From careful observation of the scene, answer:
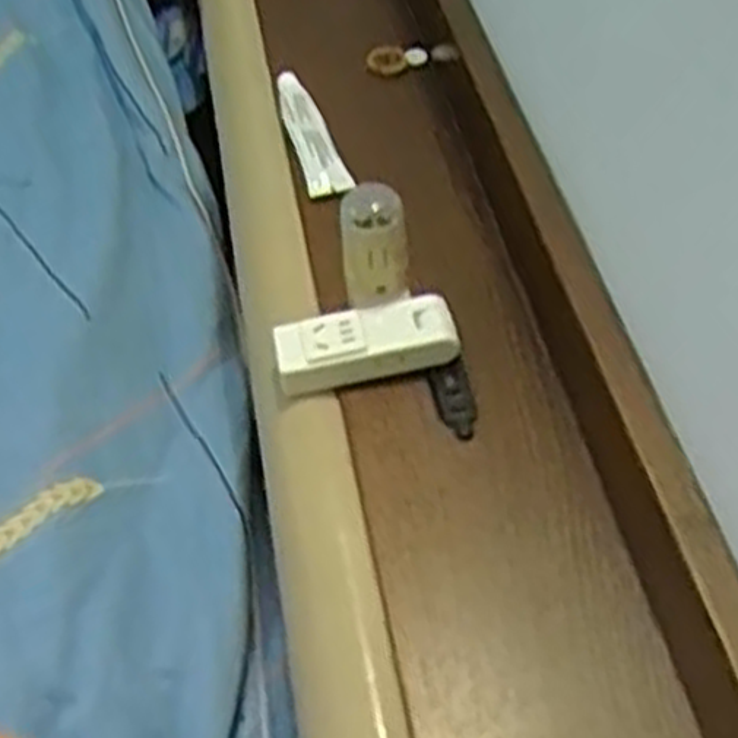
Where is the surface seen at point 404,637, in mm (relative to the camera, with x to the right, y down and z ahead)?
(15, 116, 510)

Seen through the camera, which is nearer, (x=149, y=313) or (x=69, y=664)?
(x=69, y=664)

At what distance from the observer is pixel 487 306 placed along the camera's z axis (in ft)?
2.13

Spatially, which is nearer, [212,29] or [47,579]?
[47,579]

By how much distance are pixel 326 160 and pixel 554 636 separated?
1.169ft

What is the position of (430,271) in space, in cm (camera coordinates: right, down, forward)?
(3.4, -5.5, 65.2)

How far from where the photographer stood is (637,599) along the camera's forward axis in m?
0.52

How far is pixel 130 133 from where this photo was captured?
3.520ft

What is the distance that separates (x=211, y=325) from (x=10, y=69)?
40.0cm

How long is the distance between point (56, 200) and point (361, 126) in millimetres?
348

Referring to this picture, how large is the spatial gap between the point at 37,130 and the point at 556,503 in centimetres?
69.6

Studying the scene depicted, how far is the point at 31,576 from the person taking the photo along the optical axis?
0.72m

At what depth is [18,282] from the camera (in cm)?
89.7

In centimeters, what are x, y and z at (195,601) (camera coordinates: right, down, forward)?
(-10.9, 14.6, 74.0)

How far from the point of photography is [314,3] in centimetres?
90.1

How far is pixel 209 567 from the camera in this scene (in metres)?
0.76

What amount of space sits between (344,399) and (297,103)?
0.26 meters

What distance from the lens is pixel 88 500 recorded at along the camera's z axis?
30.52 inches

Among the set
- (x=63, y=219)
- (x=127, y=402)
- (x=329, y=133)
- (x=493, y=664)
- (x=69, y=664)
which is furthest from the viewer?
(x=63, y=219)

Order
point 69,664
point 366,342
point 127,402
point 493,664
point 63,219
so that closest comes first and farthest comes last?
point 493,664 < point 366,342 < point 69,664 < point 127,402 < point 63,219

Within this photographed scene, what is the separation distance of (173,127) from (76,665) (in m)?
0.57

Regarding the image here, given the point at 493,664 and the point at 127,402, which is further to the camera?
the point at 127,402

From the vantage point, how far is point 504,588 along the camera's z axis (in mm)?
524
